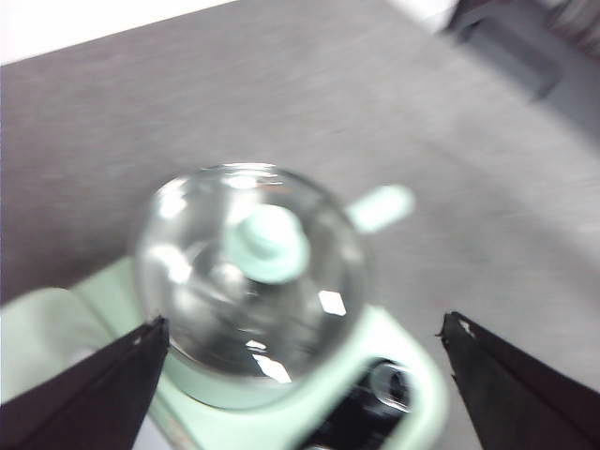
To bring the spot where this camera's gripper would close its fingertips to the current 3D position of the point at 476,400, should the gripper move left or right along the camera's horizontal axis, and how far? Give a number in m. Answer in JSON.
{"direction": "right", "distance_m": 0.040}

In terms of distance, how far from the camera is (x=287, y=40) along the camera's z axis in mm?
658

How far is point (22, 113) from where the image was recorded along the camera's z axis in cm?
46.3

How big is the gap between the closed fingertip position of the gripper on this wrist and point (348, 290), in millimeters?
175

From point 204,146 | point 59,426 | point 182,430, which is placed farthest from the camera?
point 204,146

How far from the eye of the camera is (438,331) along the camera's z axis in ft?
1.484

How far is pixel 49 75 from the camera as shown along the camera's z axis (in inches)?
19.68

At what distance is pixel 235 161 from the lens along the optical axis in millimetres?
503

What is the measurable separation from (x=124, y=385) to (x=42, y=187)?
400mm

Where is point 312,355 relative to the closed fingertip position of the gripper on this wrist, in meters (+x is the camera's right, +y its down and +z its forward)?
(0.002, 0.050, 0.136)

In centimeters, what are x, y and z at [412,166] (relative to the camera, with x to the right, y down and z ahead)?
(14.3, -8.0, 58.0)

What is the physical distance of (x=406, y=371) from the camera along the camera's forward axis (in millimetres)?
341

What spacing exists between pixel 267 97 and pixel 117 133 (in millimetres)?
200

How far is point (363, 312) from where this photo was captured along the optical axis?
28.1cm

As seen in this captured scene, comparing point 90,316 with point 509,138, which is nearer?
point 90,316

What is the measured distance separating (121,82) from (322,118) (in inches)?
10.07

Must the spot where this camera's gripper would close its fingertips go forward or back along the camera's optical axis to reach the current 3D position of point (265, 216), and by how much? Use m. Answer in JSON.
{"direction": "forward", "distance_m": 0.126}

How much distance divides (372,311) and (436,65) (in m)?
0.522

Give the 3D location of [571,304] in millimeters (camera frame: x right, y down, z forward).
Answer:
(321, 96, 519)

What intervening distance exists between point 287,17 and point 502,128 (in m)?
0.390

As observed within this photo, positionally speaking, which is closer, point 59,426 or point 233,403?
point 59,426

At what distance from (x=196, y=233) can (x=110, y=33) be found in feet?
1.368

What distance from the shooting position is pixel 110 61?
0.536m

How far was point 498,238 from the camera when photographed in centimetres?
54.8

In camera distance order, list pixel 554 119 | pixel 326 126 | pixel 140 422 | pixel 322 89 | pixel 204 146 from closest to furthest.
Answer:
pixel 140 422 < pixel 204 146 < pixel 326 126 < pixel 322 89 < pixel 554 119

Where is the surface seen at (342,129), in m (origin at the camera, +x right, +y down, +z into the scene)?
(0.049, -0.131, 0.582)

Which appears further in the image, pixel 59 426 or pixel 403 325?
pixel 403 325
